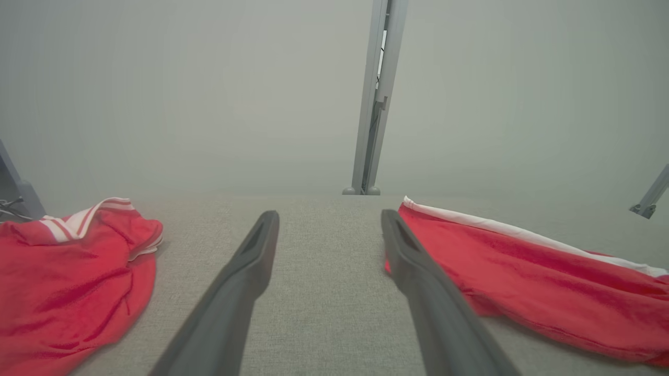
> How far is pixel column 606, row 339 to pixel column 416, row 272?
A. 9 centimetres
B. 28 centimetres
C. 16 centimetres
B
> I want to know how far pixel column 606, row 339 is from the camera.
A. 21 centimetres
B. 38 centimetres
A
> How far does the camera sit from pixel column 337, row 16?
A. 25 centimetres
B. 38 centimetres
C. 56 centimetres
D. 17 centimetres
C
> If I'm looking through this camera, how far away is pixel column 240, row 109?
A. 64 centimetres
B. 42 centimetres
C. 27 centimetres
A
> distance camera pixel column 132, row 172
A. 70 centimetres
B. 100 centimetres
A
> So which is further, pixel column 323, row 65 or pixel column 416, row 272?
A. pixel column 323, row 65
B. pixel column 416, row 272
A
